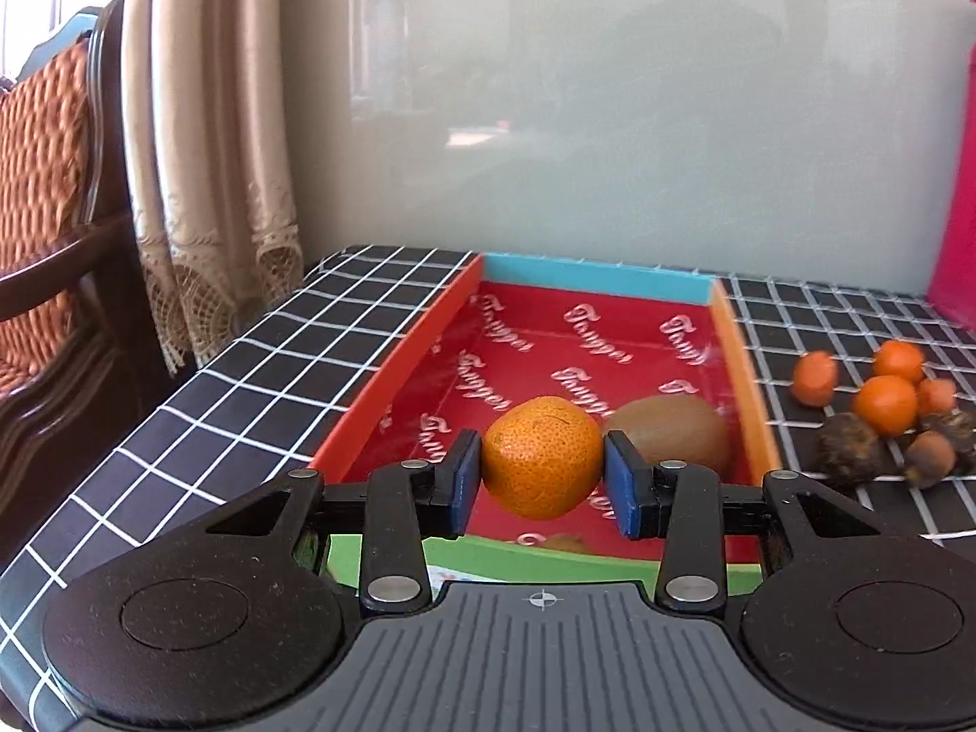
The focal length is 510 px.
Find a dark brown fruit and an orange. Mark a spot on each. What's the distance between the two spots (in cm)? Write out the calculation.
Dark brown fruit: at (670, 425), depth ≈ 21.6 cm
Orange: at (885, 401), depth ≈ 25.1 cm
Difference in the image plane ≈ 14.7 cm
Depth difference = 25.1 − 21.6 = 3.5 cm
Total distance = √(difference in the image plane² + depth difference²) = √(14.7² + 3.5²) = 15.1 cm
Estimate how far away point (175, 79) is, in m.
0.384
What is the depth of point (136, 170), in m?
0.412
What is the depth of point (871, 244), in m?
0.493
